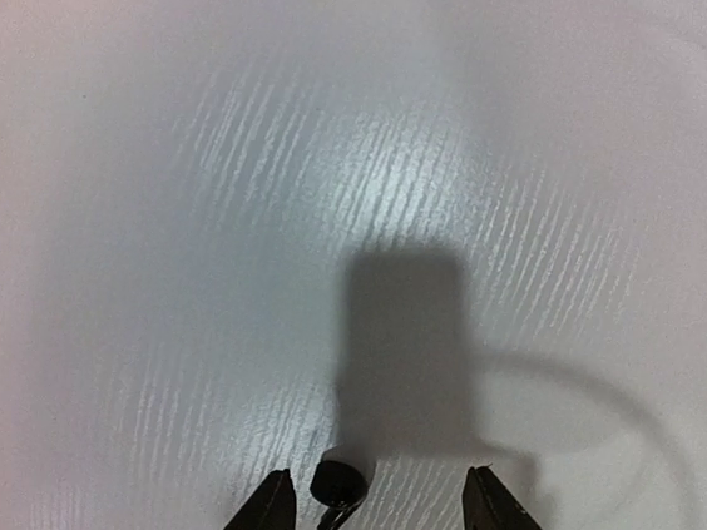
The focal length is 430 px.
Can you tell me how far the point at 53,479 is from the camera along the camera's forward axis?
0.14m

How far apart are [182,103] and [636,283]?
0.531ft

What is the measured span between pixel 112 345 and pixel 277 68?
0.11 metres

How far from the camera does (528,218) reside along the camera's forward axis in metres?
0.12

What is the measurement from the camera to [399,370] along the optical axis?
0.413 feet

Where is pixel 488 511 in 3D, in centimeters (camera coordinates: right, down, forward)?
(2.5, 4.7, 7.0)

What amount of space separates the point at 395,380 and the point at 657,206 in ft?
0.34

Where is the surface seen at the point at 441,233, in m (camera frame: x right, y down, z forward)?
(0.026, -0.009, 0.124)

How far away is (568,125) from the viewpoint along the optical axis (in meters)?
0.12

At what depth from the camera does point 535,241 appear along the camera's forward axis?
0.396 ft

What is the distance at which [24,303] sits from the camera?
0.461 feet

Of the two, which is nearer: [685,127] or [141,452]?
[685,127]

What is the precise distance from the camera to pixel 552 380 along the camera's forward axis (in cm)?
12.1

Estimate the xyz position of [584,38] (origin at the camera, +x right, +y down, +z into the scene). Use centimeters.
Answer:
(7.7, -7.8, 11.6)

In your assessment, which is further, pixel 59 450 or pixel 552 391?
pixel 59 450

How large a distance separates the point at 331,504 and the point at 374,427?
0.03 m

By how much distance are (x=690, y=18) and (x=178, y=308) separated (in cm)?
21.9

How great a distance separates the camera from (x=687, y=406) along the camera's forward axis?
11.6 centimetres

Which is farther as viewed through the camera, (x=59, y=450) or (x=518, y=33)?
(x=59, y=450)

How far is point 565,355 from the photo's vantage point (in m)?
0.12

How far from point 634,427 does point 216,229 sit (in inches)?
6.16
